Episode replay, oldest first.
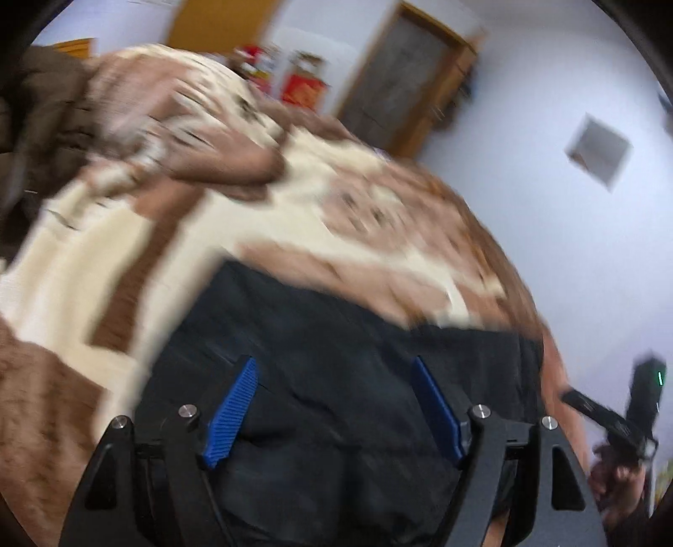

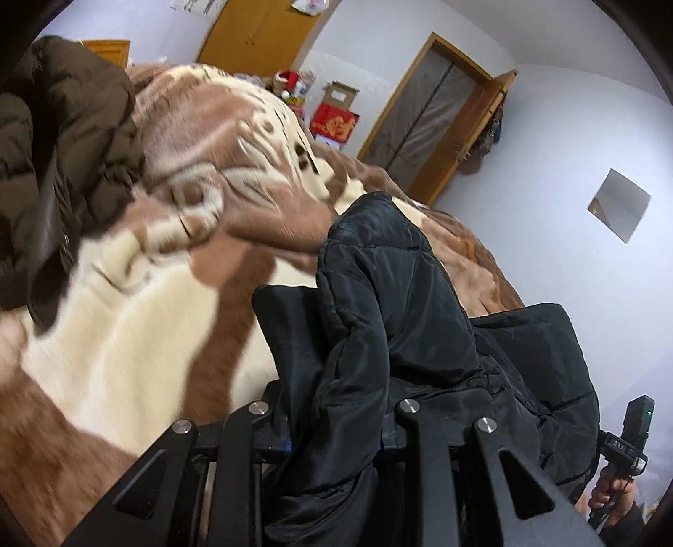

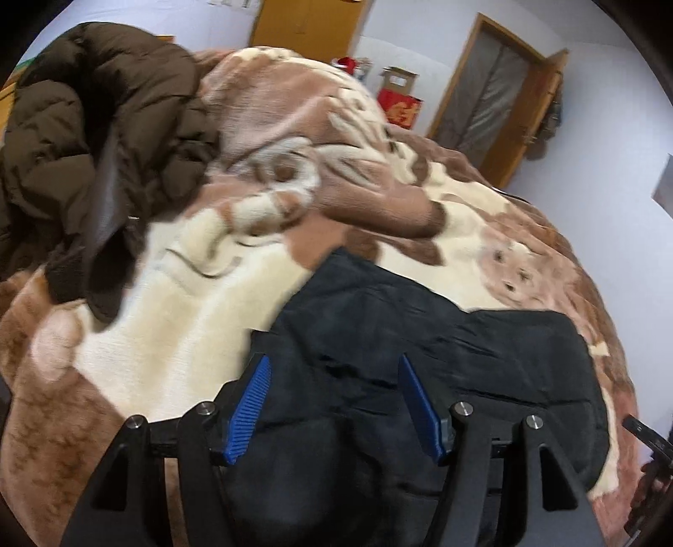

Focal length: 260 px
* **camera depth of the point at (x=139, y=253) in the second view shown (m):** 0.301
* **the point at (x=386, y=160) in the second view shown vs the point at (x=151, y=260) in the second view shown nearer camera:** point at (x=151, y=260) in the second view shown
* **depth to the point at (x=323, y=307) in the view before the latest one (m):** 0.089
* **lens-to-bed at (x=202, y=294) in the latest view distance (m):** 0.256
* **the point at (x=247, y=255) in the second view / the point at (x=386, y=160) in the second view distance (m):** 2.848
